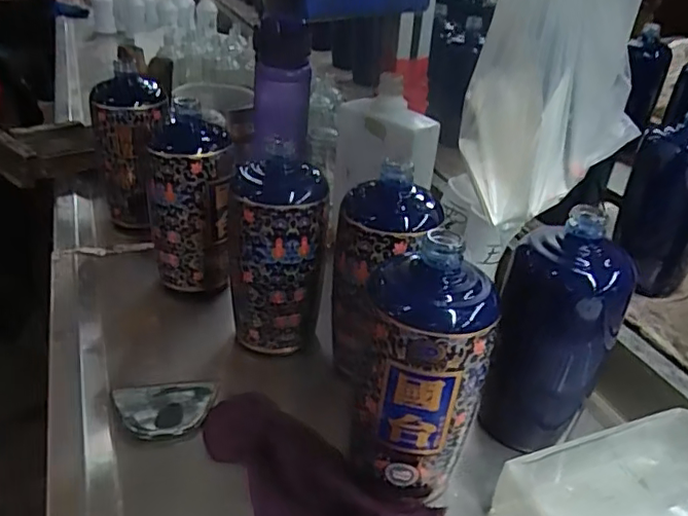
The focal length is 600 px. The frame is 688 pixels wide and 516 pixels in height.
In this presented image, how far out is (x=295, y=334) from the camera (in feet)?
1.730

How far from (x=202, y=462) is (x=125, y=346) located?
0.221 metres

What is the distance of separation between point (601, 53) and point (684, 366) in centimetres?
28.2

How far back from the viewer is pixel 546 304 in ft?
1.404

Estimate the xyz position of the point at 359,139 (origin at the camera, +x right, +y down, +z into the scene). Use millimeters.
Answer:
(17, -131, 657)

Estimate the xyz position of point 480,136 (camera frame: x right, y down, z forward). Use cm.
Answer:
(10.6, -9.4, 46.1)

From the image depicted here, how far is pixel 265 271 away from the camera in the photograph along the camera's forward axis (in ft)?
1.605

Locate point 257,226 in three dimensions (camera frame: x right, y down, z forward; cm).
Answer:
(-6.9, -2.5, 47.4)

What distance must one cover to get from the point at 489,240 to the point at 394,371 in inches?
12.79

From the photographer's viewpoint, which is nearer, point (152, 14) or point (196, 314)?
point (196, 314)

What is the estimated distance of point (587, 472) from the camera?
1.297 feet

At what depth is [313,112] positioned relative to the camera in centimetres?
89.8

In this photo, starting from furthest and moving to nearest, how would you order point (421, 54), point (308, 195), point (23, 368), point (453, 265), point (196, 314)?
point (23, 368)
point (421, 54)
point (196, 314)
point (308, 195)
point (453, 265)

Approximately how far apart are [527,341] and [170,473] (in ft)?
0.914

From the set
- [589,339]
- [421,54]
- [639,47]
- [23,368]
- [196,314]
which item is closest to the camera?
[589,339]

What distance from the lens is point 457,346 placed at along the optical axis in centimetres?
33.8

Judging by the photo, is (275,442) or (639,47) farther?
(639,47)

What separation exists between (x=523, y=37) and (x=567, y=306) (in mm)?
200

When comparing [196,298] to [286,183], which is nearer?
[286,183]

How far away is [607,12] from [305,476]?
398 mm

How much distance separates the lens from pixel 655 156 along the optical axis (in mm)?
580

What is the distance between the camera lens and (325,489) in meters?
0.392

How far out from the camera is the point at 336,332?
51.0 centimetres
